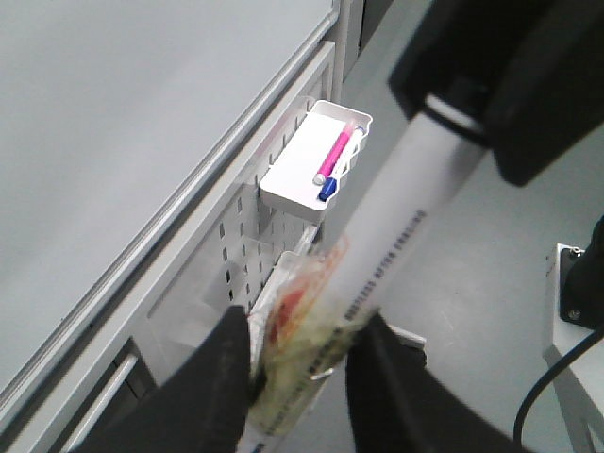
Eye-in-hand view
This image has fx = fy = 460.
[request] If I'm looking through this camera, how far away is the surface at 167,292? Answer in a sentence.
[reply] From where the picture was taken, the surface at 167,292 is about 39.1 cm away.
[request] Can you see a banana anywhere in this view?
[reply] No, there is no banana in view.
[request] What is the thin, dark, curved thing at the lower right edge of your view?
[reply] It looks like a black cable.
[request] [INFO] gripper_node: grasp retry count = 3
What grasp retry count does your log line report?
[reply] 3 retries
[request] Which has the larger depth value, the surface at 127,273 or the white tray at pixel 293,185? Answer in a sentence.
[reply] Checking the surface at 127,273 against the white tray at pixel 293,185, the farther from the camera turns out to be the white tray at pixel 293,185.
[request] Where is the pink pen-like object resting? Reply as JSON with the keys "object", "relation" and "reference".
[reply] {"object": "pink pen-like object", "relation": "in", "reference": "white tray"}
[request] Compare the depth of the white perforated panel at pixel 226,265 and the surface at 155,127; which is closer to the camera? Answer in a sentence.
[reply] In this photo, of the white perforated panel at pixel 226,265 and the surface at 155,127, the one closer to the camera is the surface at 155,127.
